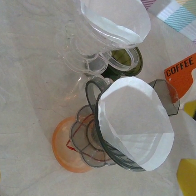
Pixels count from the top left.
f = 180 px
- distance gripper fingertips→the white paper cone coffee filter @ <135, 123> in m?
- 0.160 m
